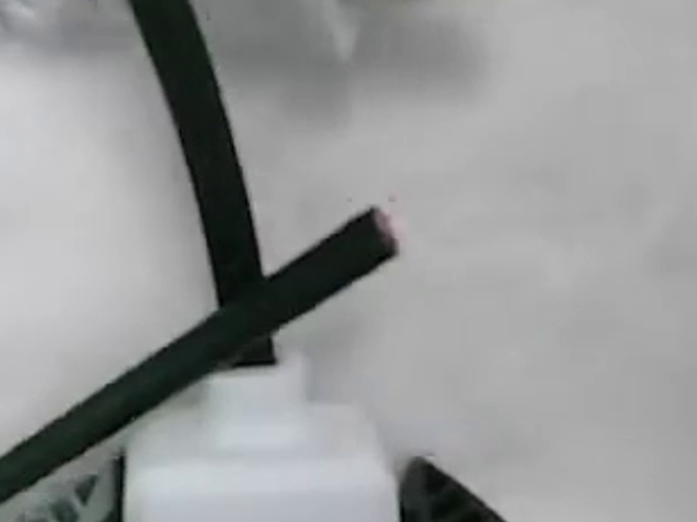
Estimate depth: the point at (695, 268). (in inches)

4.9 inches

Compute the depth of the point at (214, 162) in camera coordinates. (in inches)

4.1 inches

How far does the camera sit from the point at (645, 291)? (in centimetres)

12.5 centimetres

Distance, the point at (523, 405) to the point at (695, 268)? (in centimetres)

2.5 centimetres

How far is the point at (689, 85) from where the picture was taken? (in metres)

0.118 metres

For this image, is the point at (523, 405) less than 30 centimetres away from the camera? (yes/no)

yes

